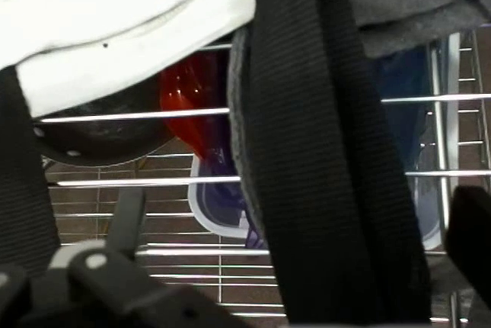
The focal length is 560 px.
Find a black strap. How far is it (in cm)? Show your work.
Pixel: (323, 157)
Opposite edges: (245, 138), (380, 102)
Size in pixels = √((380 - 245)² + (138 - 102)²) = 140 px
Actual size ≈ 4.5 cm
Depth = focal length × actual size / size in pixels = 560 × 4.5 / 140 = 18.0 cm
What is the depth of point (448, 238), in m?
0.161
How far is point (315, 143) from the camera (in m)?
0.171
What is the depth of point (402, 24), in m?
0.215
